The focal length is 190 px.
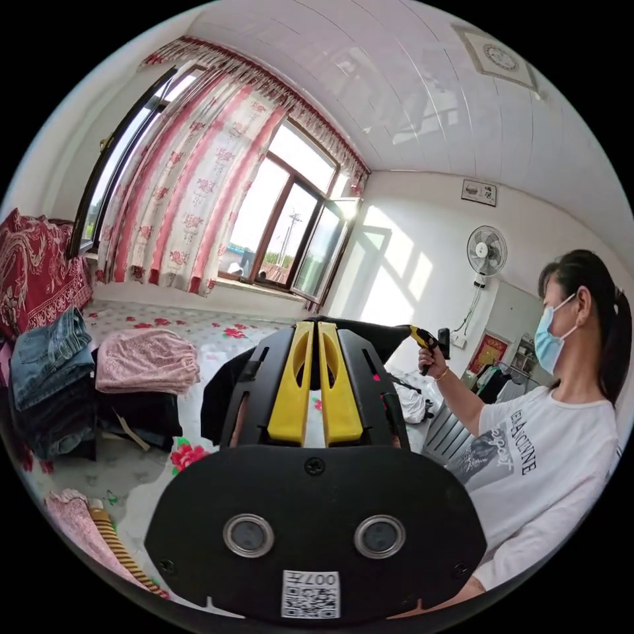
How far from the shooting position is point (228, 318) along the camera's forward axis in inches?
89.33

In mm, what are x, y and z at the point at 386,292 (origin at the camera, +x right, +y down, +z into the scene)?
(936, -438, 2481)

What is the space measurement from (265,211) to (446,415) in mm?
3544

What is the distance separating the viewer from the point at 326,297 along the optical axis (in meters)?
3.044

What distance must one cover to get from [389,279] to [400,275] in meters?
0.157

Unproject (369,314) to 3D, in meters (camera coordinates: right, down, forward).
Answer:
(0.723, -0.128, 2.605)

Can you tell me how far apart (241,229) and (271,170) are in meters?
0.996

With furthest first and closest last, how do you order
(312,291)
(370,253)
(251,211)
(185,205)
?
(312,291)
(370,253)
(251,211)
(185,205)

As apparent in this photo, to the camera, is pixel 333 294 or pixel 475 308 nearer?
pixel 475 308

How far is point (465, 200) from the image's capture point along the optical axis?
1.789 m

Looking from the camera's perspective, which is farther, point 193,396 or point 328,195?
point 328,195

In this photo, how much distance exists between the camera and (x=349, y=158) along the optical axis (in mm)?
2447

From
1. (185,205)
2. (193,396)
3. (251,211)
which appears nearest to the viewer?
(193,396)

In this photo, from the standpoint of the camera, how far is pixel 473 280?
5.887 feet

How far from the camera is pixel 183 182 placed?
1239mm

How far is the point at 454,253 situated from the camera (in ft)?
6.367

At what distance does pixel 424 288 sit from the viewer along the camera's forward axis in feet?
7.128

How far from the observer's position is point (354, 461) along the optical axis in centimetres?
4.7

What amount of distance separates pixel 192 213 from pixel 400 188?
3000 millimetres

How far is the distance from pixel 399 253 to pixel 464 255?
3.000 feet

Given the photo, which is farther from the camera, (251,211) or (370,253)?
(370,253)

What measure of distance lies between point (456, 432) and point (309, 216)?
12.411 ft

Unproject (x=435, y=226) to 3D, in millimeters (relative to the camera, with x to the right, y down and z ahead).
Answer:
(1623, -1355, 2079)
